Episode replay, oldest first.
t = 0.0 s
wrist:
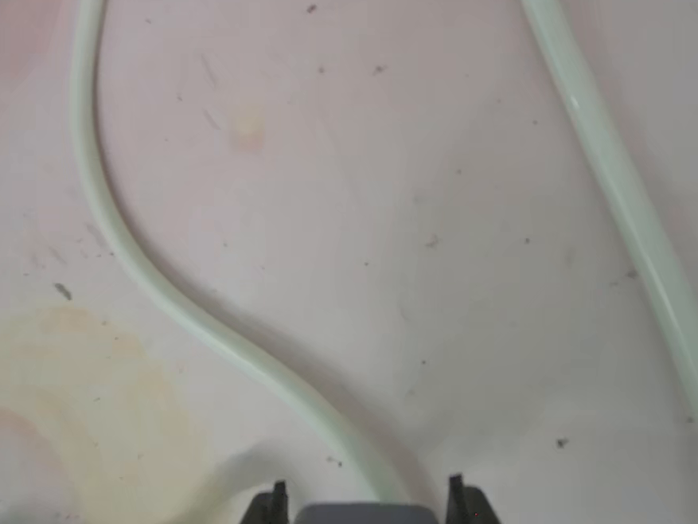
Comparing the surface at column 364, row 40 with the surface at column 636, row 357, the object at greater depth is the surface at column 364, row 40.
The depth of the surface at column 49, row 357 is 0.193 m.
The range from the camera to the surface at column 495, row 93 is 0.122 m.
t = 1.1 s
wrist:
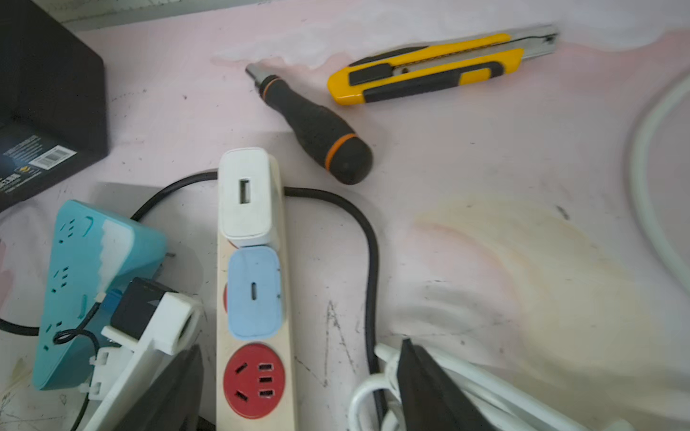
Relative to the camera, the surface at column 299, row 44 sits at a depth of 0.290 m.
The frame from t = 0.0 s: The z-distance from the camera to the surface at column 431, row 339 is 0.131 m.
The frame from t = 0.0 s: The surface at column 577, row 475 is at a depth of 0.117 m.
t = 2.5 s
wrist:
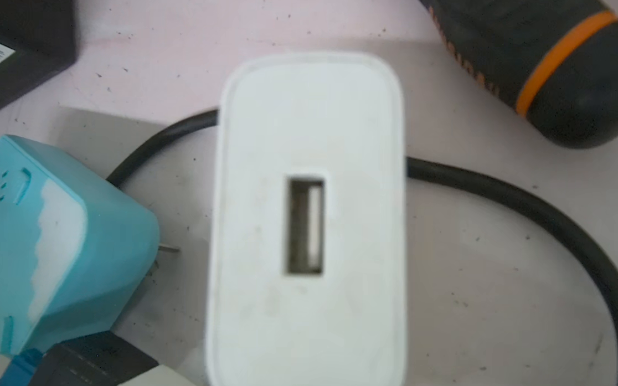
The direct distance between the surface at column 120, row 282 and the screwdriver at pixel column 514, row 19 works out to 0.167 m.
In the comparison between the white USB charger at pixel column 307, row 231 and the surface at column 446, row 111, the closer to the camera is the white USB charger at pixel column 307, row 231.
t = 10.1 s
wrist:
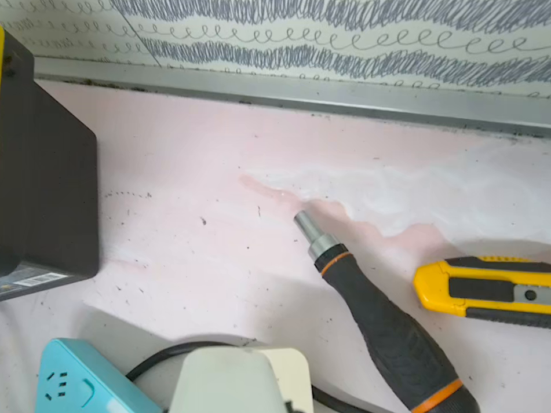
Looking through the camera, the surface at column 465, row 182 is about 0.288 m away.
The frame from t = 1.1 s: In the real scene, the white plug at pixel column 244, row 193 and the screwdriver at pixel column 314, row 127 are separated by 0.091 m, point to point.
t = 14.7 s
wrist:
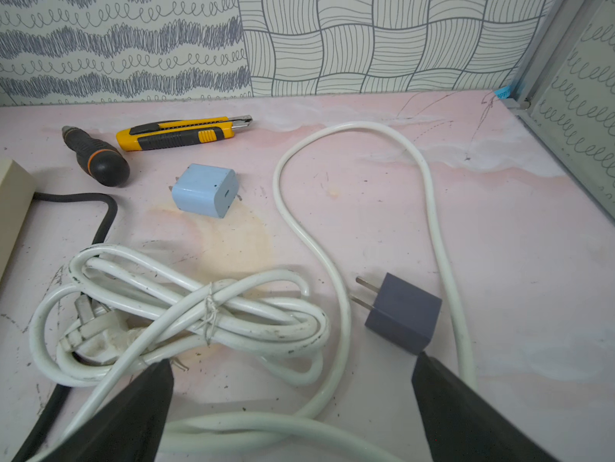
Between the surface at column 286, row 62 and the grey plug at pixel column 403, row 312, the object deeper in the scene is the surface at column 286, row 62.
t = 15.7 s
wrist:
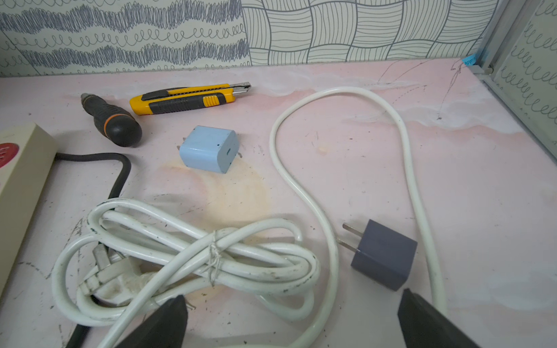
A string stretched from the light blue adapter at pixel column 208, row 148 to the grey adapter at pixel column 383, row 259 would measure 0.174 m.
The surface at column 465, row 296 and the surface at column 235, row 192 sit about 0.195 m from each other.
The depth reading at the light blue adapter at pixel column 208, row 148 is 0.225 m.
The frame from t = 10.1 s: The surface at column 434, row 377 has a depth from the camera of 0.225 m.
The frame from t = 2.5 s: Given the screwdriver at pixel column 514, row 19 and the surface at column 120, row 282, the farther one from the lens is the surface at column 120, row 282.
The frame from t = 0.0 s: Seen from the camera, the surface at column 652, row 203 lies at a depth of 0.108 m.
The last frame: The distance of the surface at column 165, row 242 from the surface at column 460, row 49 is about 0.503 m.
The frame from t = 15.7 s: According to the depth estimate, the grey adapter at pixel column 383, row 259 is 0.143 m from the camera.
